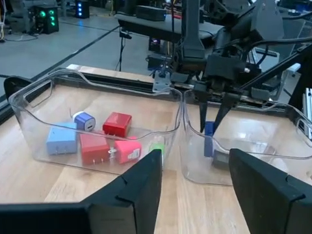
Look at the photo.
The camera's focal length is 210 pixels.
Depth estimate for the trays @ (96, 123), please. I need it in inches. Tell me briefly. Its depth is about 18.8 in.
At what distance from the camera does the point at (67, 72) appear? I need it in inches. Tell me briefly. Estimated at 24.7 in.
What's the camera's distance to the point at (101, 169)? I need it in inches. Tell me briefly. Roughly 14.0 in.
